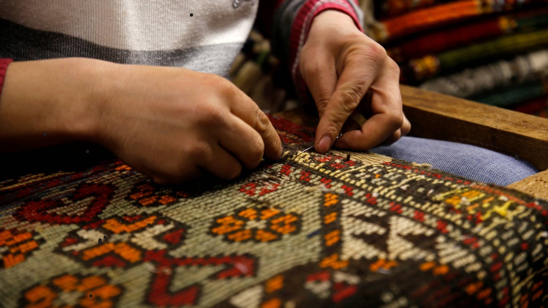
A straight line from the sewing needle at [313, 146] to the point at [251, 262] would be 7 in long.
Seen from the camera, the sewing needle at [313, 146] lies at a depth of 20 in.
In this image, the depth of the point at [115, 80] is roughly 16 in.
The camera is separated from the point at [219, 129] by 16 in.
